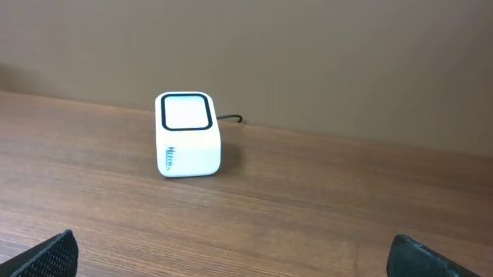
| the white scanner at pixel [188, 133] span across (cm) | 8.7 |
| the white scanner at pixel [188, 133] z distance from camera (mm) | 449 |
